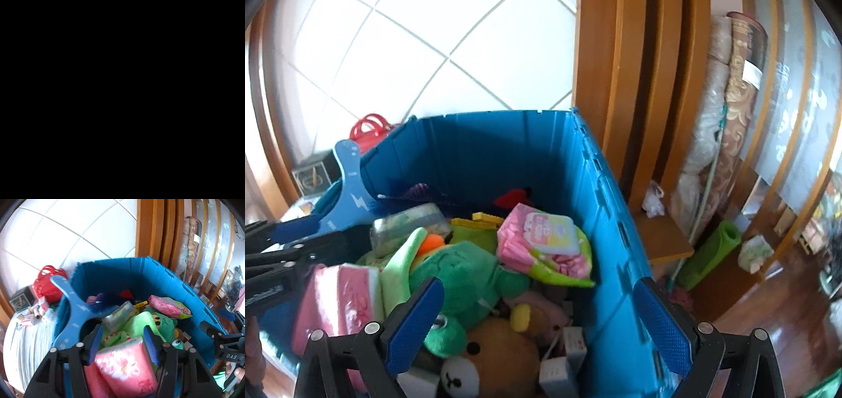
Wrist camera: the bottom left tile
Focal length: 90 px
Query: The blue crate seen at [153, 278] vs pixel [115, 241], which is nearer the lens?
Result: the blue crate seen at [153, 278]
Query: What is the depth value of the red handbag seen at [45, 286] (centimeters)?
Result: approximately 49.5 centimeters
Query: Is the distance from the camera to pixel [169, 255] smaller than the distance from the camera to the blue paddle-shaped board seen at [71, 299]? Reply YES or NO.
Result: NO
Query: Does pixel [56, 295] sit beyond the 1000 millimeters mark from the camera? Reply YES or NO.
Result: NO
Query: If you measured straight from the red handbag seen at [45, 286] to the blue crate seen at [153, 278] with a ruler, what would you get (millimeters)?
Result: approximately 703 millimeters
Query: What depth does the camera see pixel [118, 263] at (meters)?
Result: approximately 0.489 meters
